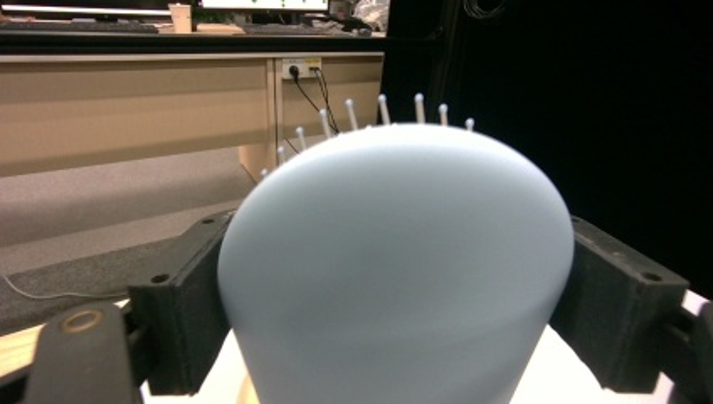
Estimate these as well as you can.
What depth would a depth sensor at the camera report for the blue brush @ [396, 270]?

0.2 feet

So how far away from us is the spot at [21, 273] in this picture?

4.2 feet

Range to the spot at [315, 93]?

5.3 feet

Along the viewing direction, how far away is the spot at [59, 172]?

6.4 feet

How far does the spot at [375, 17] lie from the point of view of this shot?

6.0 feet

Camera distance of the spot at [56, 244]?

4.7 feet

Find the real distance, not the image one, between the spot at [56, 244] and the blue brush @ [396, 270].

6.0 feet

If you stretched a string from the spot at [315, 93] straight to the spot at [59, 172], how long would it be?

4.9 feet

